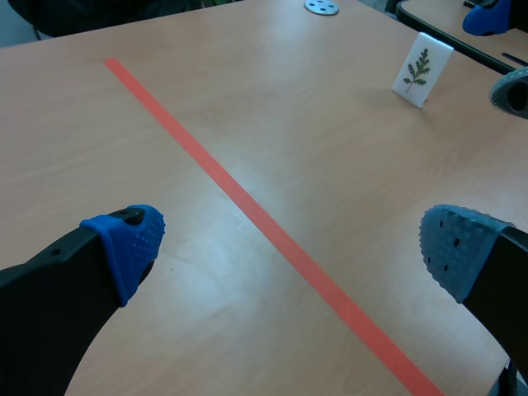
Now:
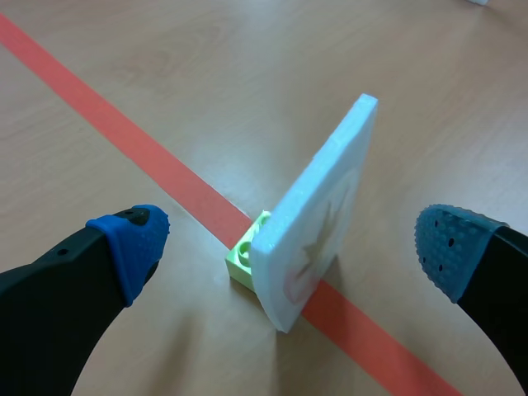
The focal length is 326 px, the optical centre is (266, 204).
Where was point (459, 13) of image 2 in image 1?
[401, 111]
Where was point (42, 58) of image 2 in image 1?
[154, 103]
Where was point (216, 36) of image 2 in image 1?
[254, 104]
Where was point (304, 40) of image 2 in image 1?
[305, 114]
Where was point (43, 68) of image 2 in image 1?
[155, 109]
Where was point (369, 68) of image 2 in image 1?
[338, 136]
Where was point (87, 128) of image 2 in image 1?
[179, 146]
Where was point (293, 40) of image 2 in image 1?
[298, 114]
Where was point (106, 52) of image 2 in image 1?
[190, 104]
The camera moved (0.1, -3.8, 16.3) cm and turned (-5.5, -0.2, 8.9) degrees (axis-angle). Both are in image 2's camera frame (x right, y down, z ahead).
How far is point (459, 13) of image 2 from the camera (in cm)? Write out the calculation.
In image 1: (401, 111)
Lens distortion: small
Corrected for the turn = (401, 111) rotated by (5.5, 0.2, -8.9) degrees = (388, 55)
Parallax in x = 388 - 459 = -71 px
Pixels from centre = 388 - 266 = 122 px
Depth = (focal length × move right - pixels from centre × move ahead) / parallax = (326 × 0.1 - 122 × 16.3) / (-71) = (32.6 - 1988.6) / (-71) = -1956 / (-71) = 27.5 cm
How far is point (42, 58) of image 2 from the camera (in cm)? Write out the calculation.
In image 1: (154, 103)
Lens distortion: small
Corrected for the turn = (154, 103) rotated by (5.5, 0.2, -8.9) degrees = (134, 87)
Parallax in x = 134 - 42 = 92 px
Pixels from centre = 134 - 266 = -132 px
Depth = (focal length × move right - pixels from centre × move ahead) / parallax = (326 × 0.1 - (-132) × 16.3) / 92 = (32.6 - (-2151.6)) / 92 = 2184.2 / 92 = 23.7 cm
